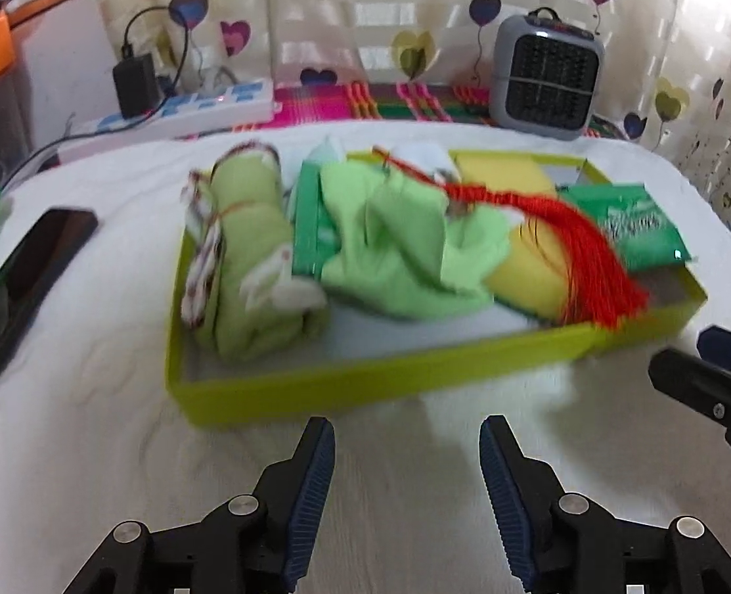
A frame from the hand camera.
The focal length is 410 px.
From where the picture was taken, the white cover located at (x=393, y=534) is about 0.131 m away.
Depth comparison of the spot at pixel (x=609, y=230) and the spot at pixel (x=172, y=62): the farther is the spot at pixel (x=172, y=62).
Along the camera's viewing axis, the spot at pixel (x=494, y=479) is 0.090 m out.
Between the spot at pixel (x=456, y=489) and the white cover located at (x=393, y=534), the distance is 0.031 m.
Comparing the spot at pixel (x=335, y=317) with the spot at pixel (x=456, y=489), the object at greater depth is the spot at pixel (x=335, y=317).
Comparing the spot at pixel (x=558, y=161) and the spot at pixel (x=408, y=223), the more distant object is the spot at pixel (x=558, y=161).
